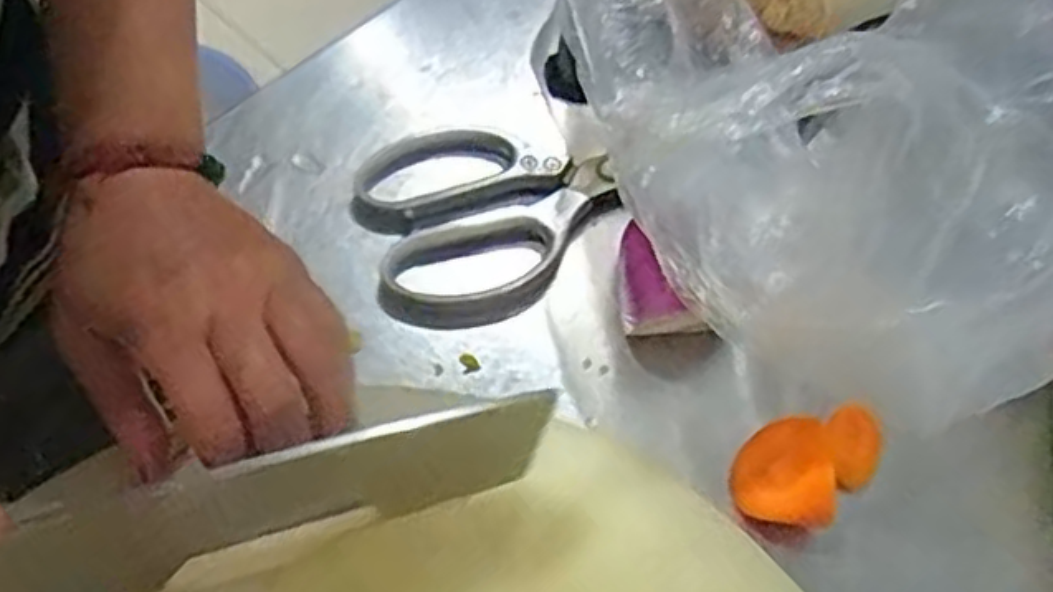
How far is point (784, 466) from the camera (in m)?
0.405
